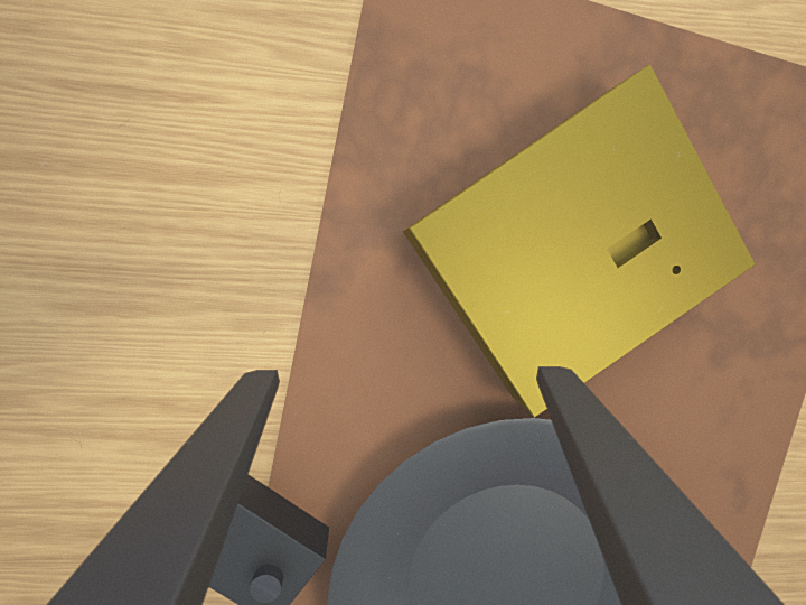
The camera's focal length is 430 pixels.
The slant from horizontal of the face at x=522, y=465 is 20 degrees.
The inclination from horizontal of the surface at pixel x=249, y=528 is 0 degrees.
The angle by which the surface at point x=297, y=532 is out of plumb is 0 degrees.
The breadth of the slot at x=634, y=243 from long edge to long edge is 1 cm.
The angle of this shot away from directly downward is 9 degrees.
